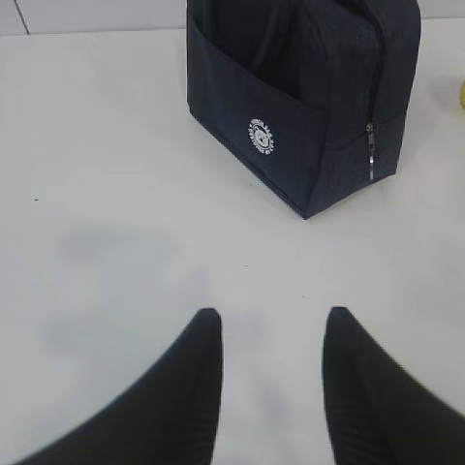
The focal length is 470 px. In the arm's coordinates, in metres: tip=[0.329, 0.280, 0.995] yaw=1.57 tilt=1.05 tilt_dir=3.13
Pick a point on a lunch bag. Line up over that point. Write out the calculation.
Lunch bag: pixel (303, 86)
Where the gripper would land: below the picture
Offset right in the picture ≈ 0.029 m
Offset up in the picture ≈ 0.248 m
Picture right, in the arm's axes = (cos(yaw), sin(yaw)) = (cos(1.57), sin(1.57)) = (0.001, 1.000)
Picture up, in the arm's axes = (-sin(yaw), cos(yaw)) = (-1.000, 0.001)
Move = offset right × picture right + offset up × picture up = 0.029 × (0.001, 1.000) + 0.248 × (-1.000, 0.001) = (-0.248, 0.029) m
Target = tip + move = (0.329, 0.280) + (-0.248, 0.029) = (0.081, 0.309) m
Distance to move = √((-0.248)² + 0.029²) = 0.250 m
Lined up to begin with (within 0.02 m)? 0.250 ≥ 0.02, so no
